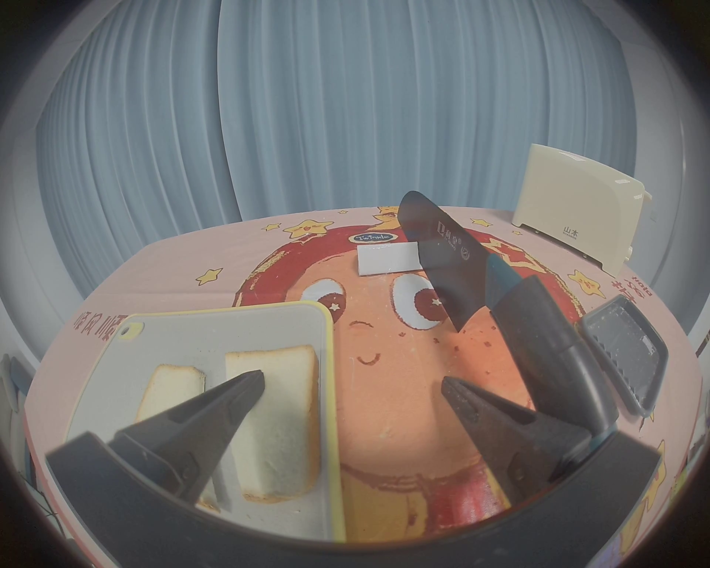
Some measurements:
Is point (475, 162) less than 2 metres out from the lens? Write 1 for yes and 0 for no.
=> 1
Point (388, 377) — depth, in metres?
=> 0.102 metres from the camera.
Point (298, 184) — depth, in metres?
=> 0.785 metres from the camera.
What distance separates point (284, 334) from the camera, in metres?
=> Somewhere near 0.126 metres.
Is point (390, 415) more distant from the camera than 0.035 metres? Write 1 for yes and 0 for no.
=> 1
